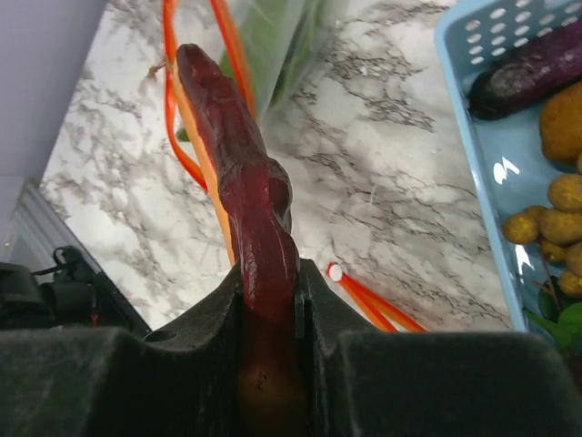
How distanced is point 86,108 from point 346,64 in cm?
44.4

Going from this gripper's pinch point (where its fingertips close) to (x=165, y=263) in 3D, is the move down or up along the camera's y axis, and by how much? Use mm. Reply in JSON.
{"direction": "down", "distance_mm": 38}

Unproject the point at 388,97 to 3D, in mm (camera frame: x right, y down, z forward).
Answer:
(88, -112, 328)

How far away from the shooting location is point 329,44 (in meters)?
0.360

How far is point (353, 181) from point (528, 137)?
144 mm

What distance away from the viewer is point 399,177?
1.052ft

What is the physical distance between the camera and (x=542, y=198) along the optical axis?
0.860ft

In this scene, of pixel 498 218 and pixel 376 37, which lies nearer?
pixel 498 218

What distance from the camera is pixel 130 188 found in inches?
19.97

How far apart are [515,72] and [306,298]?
0.793 feet

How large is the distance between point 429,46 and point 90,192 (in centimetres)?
51.2

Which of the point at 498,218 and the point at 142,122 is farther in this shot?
the point at 142,122

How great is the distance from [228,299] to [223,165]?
51 mm

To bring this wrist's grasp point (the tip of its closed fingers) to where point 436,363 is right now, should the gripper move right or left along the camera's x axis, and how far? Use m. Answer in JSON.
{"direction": "right", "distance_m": 0.020}

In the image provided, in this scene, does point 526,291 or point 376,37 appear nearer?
point 526,291

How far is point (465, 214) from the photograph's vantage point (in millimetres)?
292

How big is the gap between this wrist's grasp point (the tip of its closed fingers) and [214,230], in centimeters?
29.1

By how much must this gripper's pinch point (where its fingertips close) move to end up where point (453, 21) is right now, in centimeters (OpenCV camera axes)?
(10.9, -14.5, 7.6)

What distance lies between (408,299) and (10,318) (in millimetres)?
447

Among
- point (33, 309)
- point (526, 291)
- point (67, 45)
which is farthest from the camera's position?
point (67, 45)

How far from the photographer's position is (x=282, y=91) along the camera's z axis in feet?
1.223

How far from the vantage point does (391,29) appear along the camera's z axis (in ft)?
1.081

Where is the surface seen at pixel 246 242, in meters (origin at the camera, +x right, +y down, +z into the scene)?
(-0.014, 0.007, 0.107)

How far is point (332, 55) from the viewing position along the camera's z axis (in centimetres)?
35.9

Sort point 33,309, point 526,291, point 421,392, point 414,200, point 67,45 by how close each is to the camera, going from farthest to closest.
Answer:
point 67,45
point 33,309
point 414,200
point 526,291
point 421,392

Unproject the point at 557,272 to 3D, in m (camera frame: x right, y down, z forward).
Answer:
(0.184, 0.036, 0.245)

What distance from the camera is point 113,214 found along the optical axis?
0.524m
